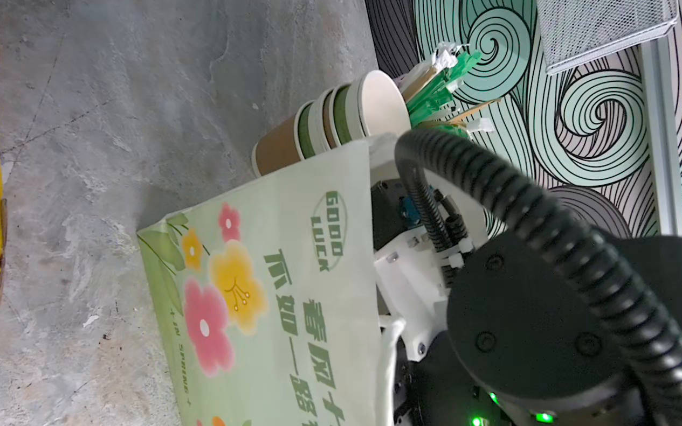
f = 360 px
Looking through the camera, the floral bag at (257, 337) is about 209mm away.
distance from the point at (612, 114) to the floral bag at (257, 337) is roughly 627mm
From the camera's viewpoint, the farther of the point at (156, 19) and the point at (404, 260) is the point at (156, 19).
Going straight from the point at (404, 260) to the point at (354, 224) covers 78mm.
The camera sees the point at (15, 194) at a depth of 284mm.
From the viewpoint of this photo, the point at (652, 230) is 533mm away.
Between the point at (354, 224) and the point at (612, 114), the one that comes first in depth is the point at (354, 224).
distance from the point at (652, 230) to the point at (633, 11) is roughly 303mm
